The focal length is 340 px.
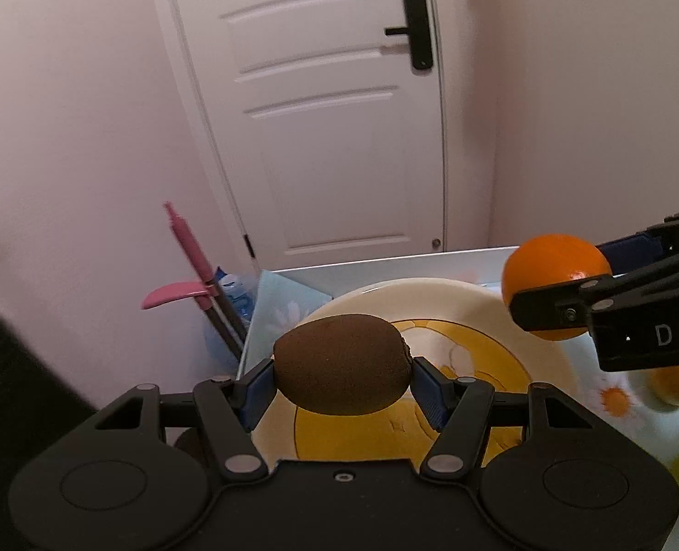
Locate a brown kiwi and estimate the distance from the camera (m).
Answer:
(342, 364), 0.134 m

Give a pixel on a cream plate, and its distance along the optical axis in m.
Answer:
(445,304), 0.251 m

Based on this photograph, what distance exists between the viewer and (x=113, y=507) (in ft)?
0.13

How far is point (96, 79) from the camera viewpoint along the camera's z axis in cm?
53.9

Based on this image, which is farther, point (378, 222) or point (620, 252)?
point (378, 222)

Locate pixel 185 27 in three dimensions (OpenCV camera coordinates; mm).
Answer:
(-481, -779, 780)

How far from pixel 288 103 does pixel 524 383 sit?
102.7 centimetres

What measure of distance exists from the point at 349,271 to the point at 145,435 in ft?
0.74

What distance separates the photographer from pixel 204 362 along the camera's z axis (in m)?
1.00

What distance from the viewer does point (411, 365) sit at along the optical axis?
0.453 feet

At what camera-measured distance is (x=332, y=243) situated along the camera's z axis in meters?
1.33

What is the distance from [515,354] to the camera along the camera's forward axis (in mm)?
217

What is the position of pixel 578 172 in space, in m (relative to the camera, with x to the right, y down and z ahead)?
(0.514, -0.229, 0.585)

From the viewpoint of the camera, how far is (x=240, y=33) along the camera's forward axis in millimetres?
817

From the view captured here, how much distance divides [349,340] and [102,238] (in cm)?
70.9

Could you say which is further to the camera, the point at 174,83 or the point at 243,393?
the point at 174,83

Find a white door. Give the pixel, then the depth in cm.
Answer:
(339, 107), 98.0 cm

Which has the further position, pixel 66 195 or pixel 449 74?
pixel 449 74

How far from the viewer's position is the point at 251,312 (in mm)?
817

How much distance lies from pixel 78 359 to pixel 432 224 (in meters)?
1.19

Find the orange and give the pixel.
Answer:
(556, 277)
